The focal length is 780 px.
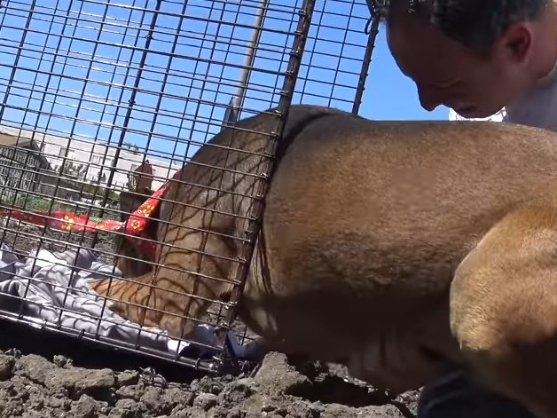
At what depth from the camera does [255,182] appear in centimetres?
331

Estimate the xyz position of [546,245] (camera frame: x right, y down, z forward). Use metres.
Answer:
(0.81, 0.11, 2.36)

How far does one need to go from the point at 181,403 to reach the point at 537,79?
1.83 metres

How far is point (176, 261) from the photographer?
135 inches

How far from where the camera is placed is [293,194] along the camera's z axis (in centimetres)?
312

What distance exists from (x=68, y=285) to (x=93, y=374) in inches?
29.4

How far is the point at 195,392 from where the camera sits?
266 cm

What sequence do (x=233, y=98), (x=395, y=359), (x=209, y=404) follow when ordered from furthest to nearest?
(x=233, y=98), (x=395, y=359), (x=209, y=404)

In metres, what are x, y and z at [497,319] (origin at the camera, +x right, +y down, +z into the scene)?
(0.66, 0.33, 2.37)

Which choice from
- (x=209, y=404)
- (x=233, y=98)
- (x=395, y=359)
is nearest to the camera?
(x=209, y=404)

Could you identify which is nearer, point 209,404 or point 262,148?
point 209,404

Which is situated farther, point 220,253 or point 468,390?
point 220,253

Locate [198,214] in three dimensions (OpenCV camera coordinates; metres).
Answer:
(-0.36, 0.02, 3.45)

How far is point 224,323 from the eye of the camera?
10.5ft

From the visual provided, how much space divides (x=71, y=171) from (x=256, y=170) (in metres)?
1.03

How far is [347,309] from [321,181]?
513 millimetres

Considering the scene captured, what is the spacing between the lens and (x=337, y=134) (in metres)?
3.27

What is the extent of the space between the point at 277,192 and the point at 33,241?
5.83ft

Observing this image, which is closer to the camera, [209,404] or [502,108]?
[209,404]

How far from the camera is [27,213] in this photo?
121 inches

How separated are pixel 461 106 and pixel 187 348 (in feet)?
4.88

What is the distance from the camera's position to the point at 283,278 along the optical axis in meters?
3.09

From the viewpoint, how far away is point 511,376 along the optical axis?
7.87ft
